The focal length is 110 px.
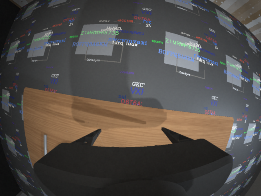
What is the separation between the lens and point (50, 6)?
0.555 ft

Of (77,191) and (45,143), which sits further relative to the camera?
(45,143)

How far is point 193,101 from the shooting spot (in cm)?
18.0

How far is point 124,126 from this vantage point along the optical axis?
0.181 meters

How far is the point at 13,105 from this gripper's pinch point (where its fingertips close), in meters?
0.352

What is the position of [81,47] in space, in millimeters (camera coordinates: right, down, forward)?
(-94, -96, 176)

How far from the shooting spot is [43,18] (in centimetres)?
17.1

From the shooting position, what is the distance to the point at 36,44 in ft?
0.572

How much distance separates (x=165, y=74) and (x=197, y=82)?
70 millimetres

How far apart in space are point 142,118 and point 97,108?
0.079 metres

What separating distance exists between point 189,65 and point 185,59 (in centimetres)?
1.3

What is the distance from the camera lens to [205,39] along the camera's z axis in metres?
0.175

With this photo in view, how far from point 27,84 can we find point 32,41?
4.63 inches

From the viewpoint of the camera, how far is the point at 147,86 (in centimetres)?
17.9

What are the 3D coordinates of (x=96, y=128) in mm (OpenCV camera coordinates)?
(-62, 55, 181)

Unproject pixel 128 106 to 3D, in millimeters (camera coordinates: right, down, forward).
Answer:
(-4, 15, 179)

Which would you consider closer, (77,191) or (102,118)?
(77,191)

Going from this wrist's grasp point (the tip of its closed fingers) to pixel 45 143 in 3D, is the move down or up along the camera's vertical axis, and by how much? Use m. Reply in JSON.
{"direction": "down", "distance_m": 0.056}

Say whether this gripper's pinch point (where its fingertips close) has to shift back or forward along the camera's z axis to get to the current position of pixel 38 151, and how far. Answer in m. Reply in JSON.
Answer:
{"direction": "forward", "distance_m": 0.020}

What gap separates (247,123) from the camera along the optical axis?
0.183 m

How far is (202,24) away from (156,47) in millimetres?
153

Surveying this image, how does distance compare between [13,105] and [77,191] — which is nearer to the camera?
[77,191]

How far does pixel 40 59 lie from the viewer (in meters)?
0.176

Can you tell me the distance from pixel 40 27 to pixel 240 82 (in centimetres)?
56.3

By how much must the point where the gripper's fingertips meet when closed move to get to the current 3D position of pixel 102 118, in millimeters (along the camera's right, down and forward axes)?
(-50, -16, 17)
